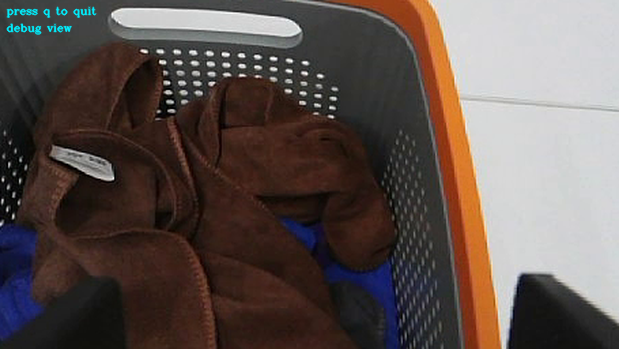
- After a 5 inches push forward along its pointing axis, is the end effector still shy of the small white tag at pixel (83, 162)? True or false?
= True.
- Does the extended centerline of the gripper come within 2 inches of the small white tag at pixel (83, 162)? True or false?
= False.
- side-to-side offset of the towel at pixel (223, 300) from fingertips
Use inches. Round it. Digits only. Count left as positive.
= 2
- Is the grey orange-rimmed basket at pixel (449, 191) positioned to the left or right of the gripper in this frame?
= right
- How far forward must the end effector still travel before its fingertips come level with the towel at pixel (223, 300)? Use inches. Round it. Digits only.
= 8
